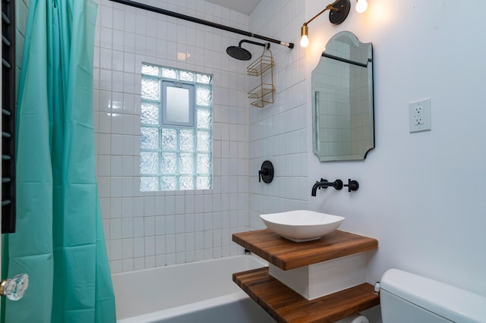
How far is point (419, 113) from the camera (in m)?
1.04
